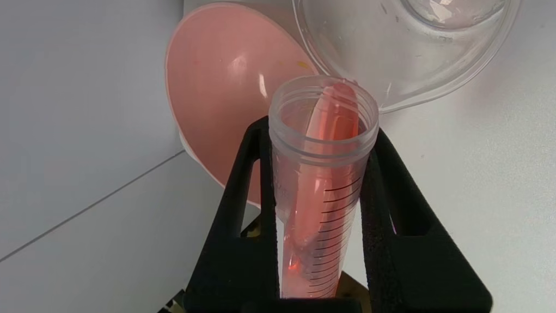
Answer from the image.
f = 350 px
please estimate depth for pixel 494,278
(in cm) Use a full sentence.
From the viewpoint of this photo, pixel 494,278 is 27.3 cm away.
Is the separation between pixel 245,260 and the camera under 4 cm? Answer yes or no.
No
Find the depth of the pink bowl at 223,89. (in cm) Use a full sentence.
By my estimate, the pink bowl at 223,89 is 29.5 cm from the camera.
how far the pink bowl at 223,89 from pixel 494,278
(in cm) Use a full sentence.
The vector from the pink bowl at 223,89 to pixel 494,278 has a length of 26.3 cm.
